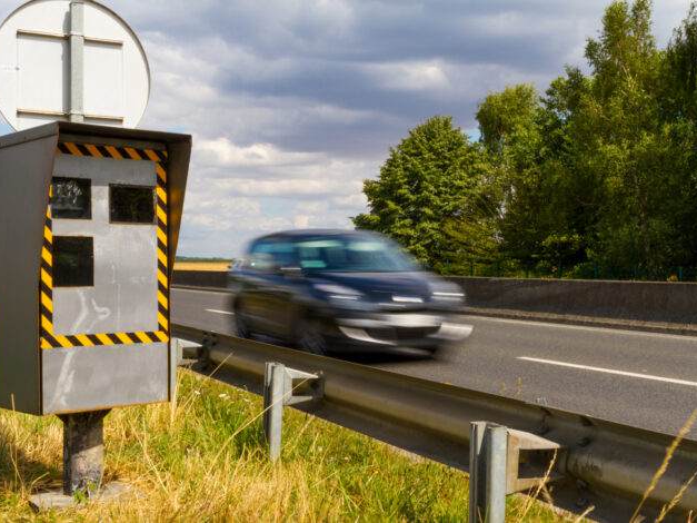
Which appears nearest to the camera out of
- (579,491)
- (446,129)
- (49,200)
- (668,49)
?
(579,491)

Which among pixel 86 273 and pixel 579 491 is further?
pixel 86 273

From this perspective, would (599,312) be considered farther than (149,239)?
Yes

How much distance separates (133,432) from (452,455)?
93.8 inches

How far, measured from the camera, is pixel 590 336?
14.3 metres

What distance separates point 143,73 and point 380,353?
6352 mm

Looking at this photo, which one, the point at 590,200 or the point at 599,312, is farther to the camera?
the point at 590,200

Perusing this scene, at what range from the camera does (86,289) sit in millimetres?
4146

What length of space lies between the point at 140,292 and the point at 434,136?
61.1m

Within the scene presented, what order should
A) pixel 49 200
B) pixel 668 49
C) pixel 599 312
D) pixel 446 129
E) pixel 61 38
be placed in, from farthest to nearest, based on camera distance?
pixel 446 129 → pixel 668 49 → pixel 599 312 → pixel 61 38 → pixel 49 200

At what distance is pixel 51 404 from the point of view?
159 inches

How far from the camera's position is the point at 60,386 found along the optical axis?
160 inches

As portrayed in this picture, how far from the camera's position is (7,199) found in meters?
4.25

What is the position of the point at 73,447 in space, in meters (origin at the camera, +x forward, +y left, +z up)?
(4.25, 1.38, -0.93)

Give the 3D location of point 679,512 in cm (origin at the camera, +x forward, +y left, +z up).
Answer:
(272, -105, -79)

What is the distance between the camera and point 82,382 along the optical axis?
4130mm

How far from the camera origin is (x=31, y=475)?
466 centimetres

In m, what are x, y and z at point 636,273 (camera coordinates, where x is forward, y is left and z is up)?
(39.52, -13.26, -0.54)

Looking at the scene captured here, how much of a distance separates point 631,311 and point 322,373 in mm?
12451

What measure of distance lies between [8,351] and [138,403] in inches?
28.5

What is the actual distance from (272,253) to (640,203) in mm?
34818

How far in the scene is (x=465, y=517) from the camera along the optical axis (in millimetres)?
3834

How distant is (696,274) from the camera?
30976mm
